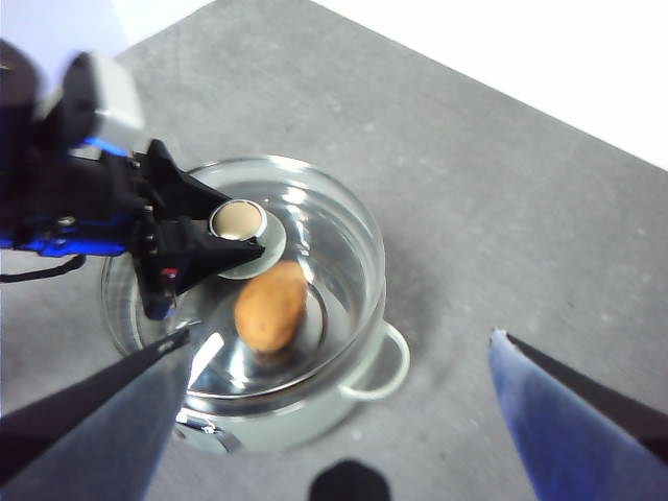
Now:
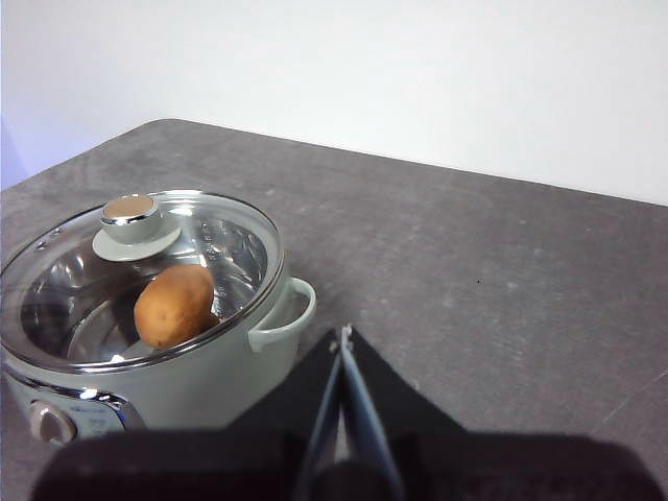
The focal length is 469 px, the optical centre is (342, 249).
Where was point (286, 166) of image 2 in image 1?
[391, 88]
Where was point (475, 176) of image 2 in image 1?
[605, 149]
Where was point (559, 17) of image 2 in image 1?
out of view
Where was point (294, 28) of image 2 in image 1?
out of view
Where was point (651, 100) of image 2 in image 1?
out of view
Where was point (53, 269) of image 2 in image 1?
hidden
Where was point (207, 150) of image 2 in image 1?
[306, 45]
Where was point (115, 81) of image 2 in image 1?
out of view
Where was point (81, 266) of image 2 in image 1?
hidden
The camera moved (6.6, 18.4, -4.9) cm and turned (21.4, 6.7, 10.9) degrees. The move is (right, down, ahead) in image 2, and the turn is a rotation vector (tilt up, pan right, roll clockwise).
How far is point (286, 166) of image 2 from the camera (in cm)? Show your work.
In image 1: (391, 88)
Lens distortion: small
With the camera's turn undone = (391, 88) rotated by (-21.4, -6.7, -10.9) degrees = (321, 268)
Shift in y = 268 - 166 = 102 px
Pixels from centre = 268 - 249 = 19 px
Depth = (focal length * move down - pixels from centre * move ahead) / shift = (469 * 18.4 - 19 * (-4.9)) / 102 = (8629.6 - (-93.1)) / 102 = 8722.7 / 102 = 85.5 cm
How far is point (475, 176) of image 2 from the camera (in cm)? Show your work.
In image 1: (605, 149)
Lens distortion: small
With the camera's turn undone = (605, 149) rotated by (-21.4, -6.7, -10.9) degrees = (526, 287)
Shift in y = 287 - 176 = 111 px
Pixels from centre = 287 - 249 = 38 px
Depth = (focal length * move down - pixels from centre * move ahead) / shift = (469 * 18.4 - 38 * (-4.9)) / 111 = (8629.6 - (-186.2)) / 111 = 8815.8 / 111 = 79.4 cm
